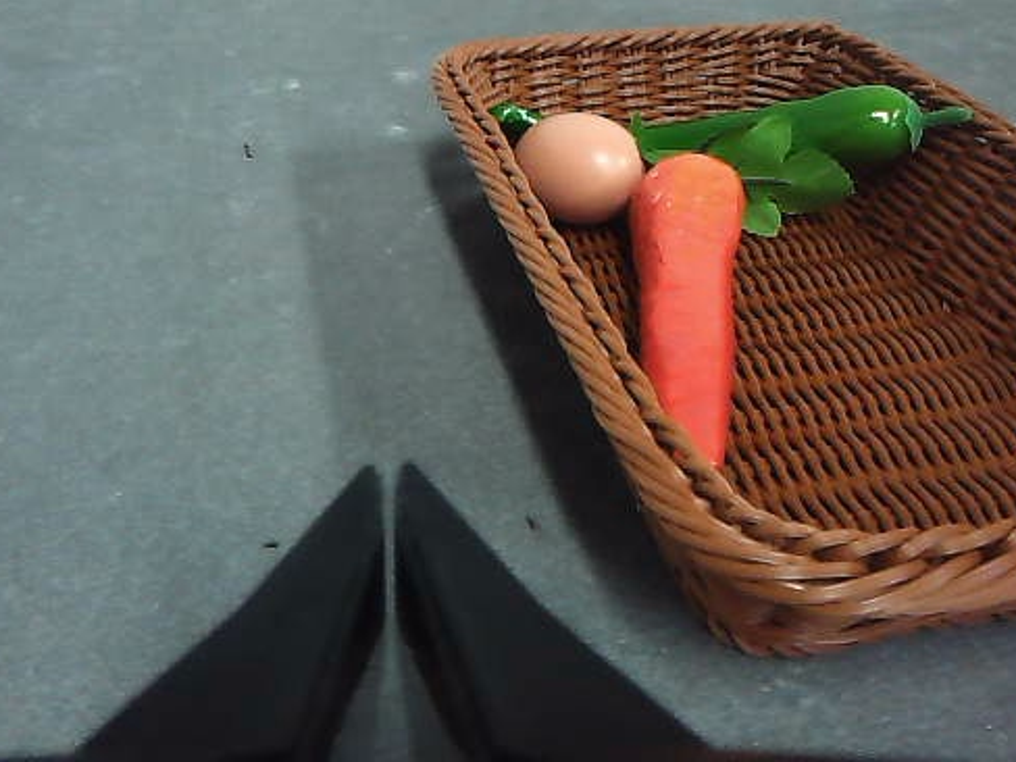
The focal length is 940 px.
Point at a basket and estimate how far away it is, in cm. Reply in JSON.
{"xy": [871, 506], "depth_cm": 25.8}
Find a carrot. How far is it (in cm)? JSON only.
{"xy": [688, 209], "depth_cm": 32.0}
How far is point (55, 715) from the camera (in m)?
0.223
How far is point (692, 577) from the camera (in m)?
0.224
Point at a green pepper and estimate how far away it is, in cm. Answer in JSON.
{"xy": [862, 125], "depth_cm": 36.0}
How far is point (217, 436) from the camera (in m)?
0.301
